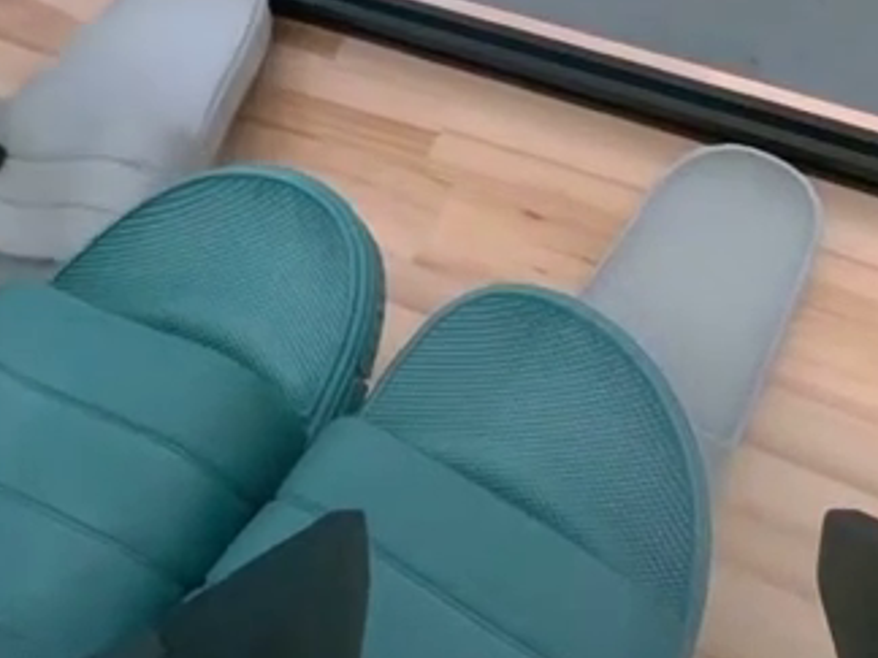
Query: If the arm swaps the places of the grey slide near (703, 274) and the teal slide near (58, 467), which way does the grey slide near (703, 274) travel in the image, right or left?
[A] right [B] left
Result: B
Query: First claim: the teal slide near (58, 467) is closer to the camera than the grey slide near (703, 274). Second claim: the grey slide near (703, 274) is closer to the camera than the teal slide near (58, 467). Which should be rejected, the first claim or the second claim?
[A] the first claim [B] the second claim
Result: B
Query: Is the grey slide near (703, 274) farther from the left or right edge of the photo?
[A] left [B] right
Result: A
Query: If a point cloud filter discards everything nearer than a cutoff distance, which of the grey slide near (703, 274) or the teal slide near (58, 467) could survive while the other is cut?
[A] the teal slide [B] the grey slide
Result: B
